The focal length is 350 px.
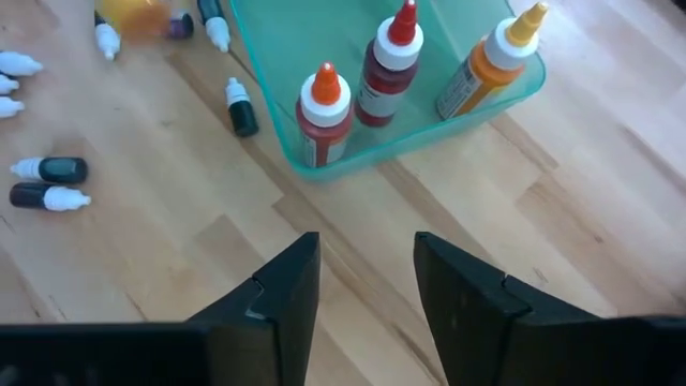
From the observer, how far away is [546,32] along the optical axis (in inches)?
12.57

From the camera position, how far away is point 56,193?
24.4 cm

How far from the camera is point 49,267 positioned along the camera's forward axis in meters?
0.249

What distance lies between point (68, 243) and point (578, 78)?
44.0 centimetres

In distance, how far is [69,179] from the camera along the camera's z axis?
25.1 cm

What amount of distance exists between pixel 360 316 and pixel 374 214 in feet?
0.251

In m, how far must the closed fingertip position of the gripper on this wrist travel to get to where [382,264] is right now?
0.161

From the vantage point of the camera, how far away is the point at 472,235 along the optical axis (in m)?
0.274

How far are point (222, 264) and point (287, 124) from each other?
0.120 m

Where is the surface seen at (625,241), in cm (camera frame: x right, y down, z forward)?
(23.1, 4.1, 28.1)

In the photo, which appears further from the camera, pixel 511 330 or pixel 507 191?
pixel 507 191

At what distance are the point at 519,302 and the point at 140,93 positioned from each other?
1.014 ft

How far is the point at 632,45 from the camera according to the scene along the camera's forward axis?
32.2cm

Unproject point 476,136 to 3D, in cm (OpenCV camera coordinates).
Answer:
(11.3, -4.6, 29.3)

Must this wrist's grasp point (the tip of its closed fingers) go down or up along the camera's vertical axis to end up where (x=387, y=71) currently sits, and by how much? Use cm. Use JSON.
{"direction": "up", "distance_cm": 9.1}

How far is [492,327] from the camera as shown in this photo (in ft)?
0.220

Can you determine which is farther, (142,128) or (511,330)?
(142,128)

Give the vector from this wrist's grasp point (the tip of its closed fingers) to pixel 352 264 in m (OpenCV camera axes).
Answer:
(-0.002, 0.036, 0.155)

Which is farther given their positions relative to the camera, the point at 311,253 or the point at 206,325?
the point at 311,253

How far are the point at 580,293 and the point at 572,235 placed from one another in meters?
0.045

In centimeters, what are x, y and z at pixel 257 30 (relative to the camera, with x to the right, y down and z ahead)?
(-7.2, -13.9, 30.1)

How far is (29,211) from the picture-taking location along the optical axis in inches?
10.09

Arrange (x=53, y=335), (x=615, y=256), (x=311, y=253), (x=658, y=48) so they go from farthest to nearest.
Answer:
(x=658, y=48) → (x=615, y=256) → (x=311, y=253) → (x=53, y=335)

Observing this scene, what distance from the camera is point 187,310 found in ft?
0.818

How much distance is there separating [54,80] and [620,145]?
1.564 feet

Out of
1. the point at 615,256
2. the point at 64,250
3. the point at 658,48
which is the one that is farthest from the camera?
the point at 658,48

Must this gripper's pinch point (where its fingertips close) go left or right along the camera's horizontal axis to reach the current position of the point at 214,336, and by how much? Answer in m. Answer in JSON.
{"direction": "left", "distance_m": 0.024}
